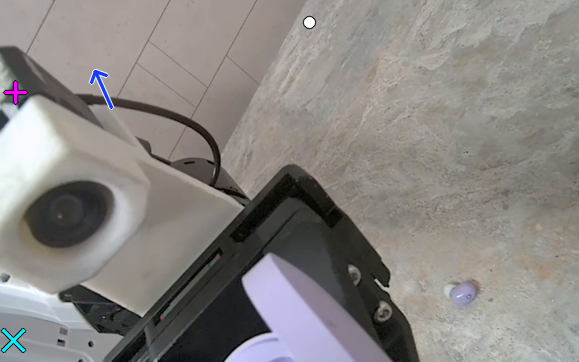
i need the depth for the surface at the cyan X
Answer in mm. 393
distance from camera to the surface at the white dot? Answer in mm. 773
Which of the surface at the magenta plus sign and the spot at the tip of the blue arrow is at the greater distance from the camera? spot at the tip of the blue arrow
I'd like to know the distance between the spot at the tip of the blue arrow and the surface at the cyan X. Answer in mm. 430
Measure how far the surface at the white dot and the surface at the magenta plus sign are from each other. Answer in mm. 709
